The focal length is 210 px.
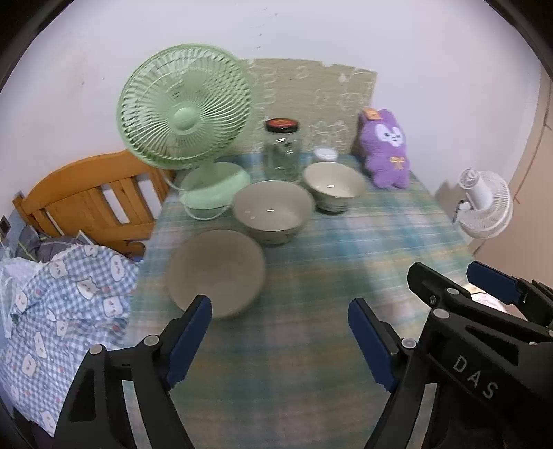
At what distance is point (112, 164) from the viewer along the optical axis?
44.9cm

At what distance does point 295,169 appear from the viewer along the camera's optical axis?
1.502 ft

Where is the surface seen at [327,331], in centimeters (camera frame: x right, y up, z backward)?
(6.6, -12.2, -26.5)

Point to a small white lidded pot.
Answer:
(325, 154)

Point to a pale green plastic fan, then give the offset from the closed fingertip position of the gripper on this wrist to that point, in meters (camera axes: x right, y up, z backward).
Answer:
(183, 114), offset (-0.131, 0.208, -0.101)

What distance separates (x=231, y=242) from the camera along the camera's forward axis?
0.28m

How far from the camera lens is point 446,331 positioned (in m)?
0.05

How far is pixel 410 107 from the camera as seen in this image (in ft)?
1.48

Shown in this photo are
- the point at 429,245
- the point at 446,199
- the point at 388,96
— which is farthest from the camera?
the point at 446,199

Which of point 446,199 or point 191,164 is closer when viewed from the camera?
point 191,164

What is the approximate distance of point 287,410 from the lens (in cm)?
19.6

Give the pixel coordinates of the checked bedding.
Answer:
(62, 304)

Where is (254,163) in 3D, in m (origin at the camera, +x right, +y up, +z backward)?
(-0.064, 0.206, -0.538)

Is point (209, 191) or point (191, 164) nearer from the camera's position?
point (191, 164)

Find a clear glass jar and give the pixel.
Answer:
[281, 152]

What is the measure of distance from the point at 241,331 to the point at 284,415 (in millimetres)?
128

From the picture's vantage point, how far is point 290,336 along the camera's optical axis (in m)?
0.26

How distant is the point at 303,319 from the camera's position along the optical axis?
0.28 metres

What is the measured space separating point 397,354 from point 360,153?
2.086 ft

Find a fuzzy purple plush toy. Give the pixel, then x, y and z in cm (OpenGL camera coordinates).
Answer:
[383,148], at (25.8, 23.0, -44.5)

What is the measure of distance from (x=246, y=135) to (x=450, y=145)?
73.4 cm

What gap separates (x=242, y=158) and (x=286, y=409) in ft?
1.87
